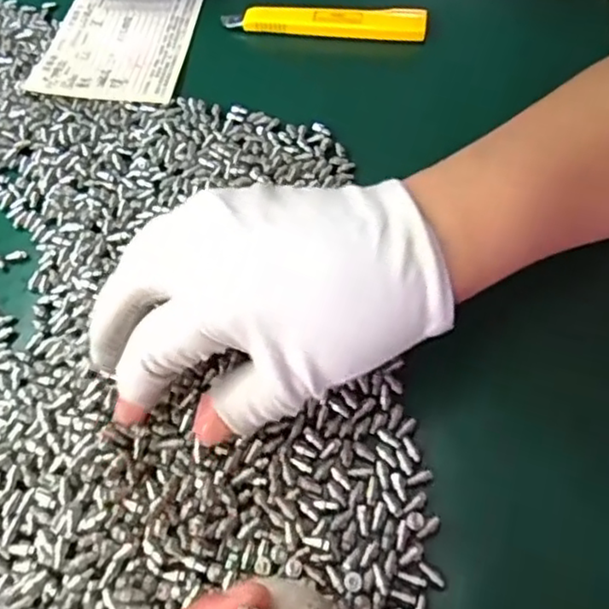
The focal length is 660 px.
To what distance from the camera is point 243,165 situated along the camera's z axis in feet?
1.114

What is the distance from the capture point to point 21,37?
1.309 feet

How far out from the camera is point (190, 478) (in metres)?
0.268

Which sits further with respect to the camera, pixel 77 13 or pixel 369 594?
pixel 77 13

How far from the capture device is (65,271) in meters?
0.322

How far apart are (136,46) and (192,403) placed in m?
0.236

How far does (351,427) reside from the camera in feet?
0.926

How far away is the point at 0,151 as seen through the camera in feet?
1.168

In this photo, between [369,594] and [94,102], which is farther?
[94,102]

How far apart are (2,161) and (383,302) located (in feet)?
0.799

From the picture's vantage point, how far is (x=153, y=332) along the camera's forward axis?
242 mm

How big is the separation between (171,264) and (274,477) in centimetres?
9.4

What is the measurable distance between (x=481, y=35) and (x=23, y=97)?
0.278 meters

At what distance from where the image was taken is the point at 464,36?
14.87 inches

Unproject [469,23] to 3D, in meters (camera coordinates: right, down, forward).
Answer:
(0.101, -0.172, 0.378)

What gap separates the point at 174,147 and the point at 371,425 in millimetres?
180

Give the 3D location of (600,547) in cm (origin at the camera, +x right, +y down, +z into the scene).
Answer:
(11.0, 8.6, 27.6)

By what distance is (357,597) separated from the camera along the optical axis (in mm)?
254

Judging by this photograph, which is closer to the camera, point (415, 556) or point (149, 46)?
point (415, 556)

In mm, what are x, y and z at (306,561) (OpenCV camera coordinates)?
(0, 88, 262)

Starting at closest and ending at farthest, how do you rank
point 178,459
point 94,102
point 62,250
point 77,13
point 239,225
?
point 239,225
point 178,459
point 62,250
point 94,102
point 77,13

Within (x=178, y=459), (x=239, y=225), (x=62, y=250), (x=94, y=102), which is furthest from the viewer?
(x=94, y=102)

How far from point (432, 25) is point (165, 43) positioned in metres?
0.168
